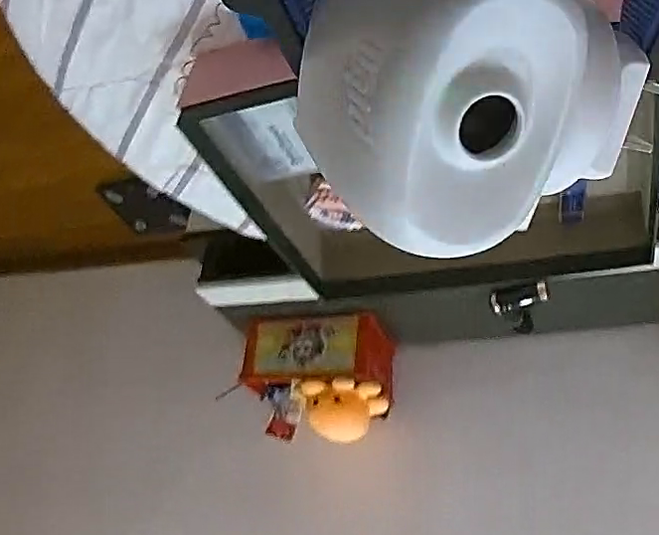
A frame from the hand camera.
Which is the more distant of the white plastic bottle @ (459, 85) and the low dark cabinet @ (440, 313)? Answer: the low dark cabinet
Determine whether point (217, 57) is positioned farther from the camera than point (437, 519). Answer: no
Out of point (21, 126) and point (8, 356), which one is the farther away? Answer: point (8, 356)
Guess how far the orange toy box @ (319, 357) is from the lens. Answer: 1.38 m
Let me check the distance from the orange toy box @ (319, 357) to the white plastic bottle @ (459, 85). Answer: 1.33 m
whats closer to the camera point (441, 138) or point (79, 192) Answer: point (441, 138)
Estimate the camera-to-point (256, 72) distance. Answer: 0.34 m
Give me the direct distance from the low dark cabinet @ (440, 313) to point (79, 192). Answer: 1.21 m
